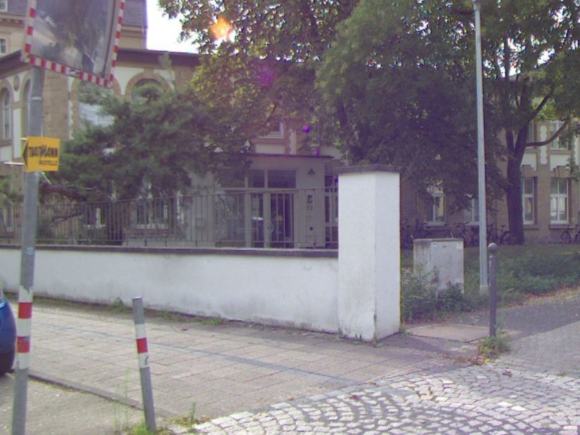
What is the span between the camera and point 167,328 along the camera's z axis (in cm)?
996

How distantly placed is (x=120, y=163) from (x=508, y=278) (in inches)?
505

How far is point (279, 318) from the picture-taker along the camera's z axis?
8746mm

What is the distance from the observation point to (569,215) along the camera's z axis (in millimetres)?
33307

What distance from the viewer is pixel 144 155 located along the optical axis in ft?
68.8

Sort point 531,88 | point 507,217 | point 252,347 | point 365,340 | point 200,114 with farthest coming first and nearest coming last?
point 507,217, point 200,114, point 531,88, point 252,347, point 365,340

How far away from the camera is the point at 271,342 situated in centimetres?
837

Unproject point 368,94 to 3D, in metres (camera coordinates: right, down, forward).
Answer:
(1.79, -2.65, 15.20)

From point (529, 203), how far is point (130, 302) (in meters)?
26.2

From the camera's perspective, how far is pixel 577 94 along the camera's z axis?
1114 cm

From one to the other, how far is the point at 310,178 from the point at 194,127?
710 cm

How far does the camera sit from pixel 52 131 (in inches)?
1057

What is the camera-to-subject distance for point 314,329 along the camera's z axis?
834 cm

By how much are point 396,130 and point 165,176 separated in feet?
24.4

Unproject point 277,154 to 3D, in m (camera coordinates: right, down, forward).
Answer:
(-0.43, -2.39, 26.85)

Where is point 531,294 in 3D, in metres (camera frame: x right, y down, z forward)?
(4.05, 1.25, 10.98)

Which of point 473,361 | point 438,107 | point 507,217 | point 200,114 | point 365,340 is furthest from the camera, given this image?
point 507,217

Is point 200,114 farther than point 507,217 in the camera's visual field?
No

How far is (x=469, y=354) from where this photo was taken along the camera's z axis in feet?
22.8

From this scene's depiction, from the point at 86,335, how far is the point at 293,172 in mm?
18223

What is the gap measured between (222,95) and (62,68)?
1961cm

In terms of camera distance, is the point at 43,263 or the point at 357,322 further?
the point at 43,263

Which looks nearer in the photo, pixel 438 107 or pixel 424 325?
pixel 424 325
